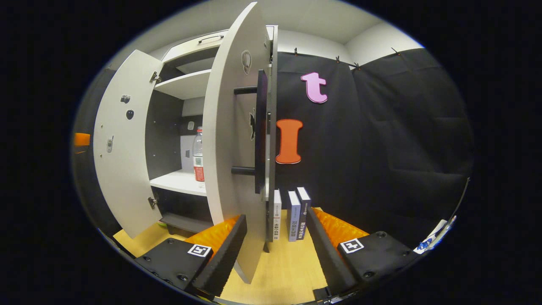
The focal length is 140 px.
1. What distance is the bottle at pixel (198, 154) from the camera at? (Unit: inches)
16.5 inches
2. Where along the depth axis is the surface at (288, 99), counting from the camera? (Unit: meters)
0.849 meters
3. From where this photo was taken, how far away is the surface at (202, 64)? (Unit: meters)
0.472 meters
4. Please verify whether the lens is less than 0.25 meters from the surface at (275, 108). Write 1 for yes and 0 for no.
0
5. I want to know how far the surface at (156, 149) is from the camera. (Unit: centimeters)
45.5 centimeters
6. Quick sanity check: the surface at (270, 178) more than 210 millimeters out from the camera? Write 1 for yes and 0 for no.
1
